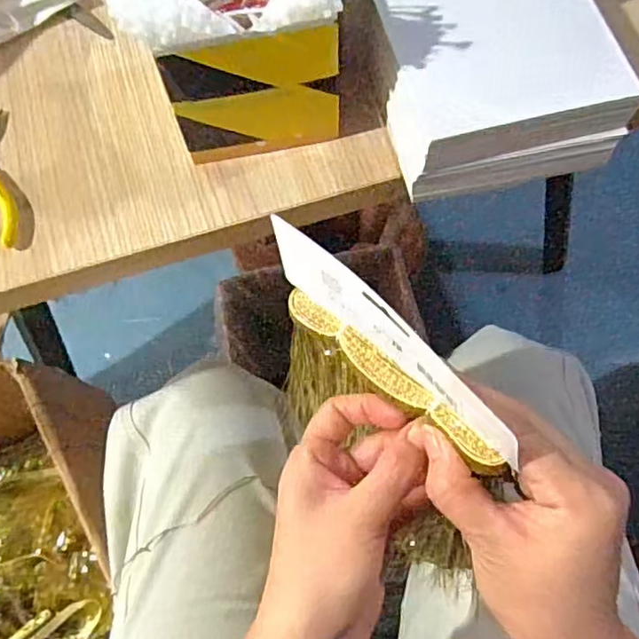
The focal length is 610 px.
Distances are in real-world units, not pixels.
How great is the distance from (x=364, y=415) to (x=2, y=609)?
670 millimetres

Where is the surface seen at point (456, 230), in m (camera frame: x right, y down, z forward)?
(0.269, -0.175, 1.195)

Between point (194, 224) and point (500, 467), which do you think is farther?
point (194, 224)

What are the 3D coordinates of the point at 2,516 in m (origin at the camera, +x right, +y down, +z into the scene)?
(-0.405, 0.252, 0.787)

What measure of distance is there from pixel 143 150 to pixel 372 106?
0.159 m

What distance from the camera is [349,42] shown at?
404 millimetres

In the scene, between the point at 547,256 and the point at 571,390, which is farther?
the point at 547,256

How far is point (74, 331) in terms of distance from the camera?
1127 millimetres

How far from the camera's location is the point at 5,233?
390 mm

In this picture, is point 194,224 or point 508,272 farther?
point 508,272

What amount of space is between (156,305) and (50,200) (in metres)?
0.788

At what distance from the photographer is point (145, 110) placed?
17.13 inches

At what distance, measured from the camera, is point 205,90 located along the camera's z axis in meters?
0.355

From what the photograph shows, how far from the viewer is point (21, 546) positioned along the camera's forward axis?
0.784m

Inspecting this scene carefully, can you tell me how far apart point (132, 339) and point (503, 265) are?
29.09 inches

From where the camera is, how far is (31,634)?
0.737m

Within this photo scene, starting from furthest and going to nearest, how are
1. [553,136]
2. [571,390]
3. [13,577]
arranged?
[13,577] → [571,390] → [553,136]

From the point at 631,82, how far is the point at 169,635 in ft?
1.595

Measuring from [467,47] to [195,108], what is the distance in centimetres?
16.5

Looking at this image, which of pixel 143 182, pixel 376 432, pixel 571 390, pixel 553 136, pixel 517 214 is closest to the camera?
pixel 376 432

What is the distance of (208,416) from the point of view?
1.807 feet

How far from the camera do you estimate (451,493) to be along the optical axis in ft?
0.926

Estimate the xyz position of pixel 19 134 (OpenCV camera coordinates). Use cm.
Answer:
(-20.8, -12.9, 42.9)
